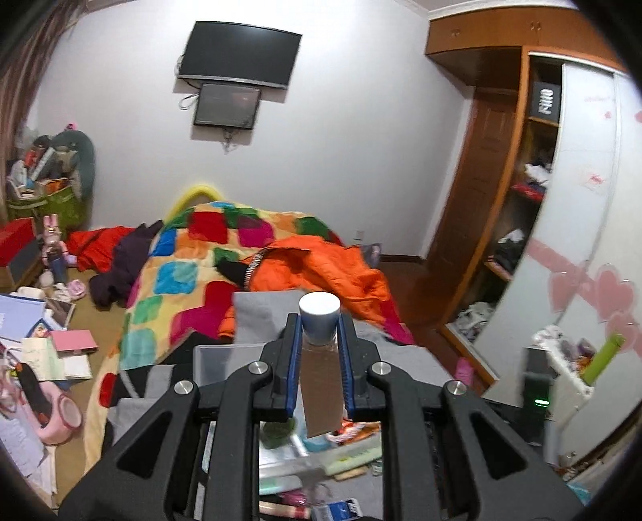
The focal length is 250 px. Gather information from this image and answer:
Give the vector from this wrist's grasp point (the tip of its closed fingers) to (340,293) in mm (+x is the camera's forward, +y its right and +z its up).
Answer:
(446, 45, -48)

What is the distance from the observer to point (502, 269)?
124.0cm

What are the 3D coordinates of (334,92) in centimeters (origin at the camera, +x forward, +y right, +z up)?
(147.7, 9.2, 119.7)

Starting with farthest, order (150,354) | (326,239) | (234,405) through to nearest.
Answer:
(326,239) > (150,354) > (234,405)

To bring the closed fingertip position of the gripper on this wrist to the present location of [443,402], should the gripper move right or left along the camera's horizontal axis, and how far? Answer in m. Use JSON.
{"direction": "right", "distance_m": 0.040}

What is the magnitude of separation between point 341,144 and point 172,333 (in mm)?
1690

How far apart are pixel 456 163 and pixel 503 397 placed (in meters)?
2.160

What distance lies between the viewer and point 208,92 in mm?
1145

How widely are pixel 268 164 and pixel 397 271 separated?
5.028ft

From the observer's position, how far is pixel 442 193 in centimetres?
227.3

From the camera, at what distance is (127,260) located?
688 millimetres

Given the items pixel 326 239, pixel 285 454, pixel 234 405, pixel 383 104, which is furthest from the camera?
pixel 383 104

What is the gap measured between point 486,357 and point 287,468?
1.506 meters

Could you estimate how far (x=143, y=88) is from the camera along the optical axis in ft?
3.228

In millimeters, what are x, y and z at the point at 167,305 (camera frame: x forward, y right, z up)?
(520, -382, -115)

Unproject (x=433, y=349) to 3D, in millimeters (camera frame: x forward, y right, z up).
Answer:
(1391, 720, -580)

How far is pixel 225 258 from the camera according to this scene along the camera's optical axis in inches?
29.09

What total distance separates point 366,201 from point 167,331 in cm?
187.0

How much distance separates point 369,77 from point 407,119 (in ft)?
1.629

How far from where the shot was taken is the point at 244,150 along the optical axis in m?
1.497

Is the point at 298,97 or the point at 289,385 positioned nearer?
the point at 289,385

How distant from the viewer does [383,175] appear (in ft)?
6.461

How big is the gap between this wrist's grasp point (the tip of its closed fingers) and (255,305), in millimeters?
365

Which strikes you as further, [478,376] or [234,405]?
[478,376]

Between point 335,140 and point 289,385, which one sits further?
point 335,140

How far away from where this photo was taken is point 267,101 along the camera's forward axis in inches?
54.09

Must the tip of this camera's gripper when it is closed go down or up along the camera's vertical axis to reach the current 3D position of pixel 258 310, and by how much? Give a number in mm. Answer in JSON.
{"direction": "down", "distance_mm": 65}
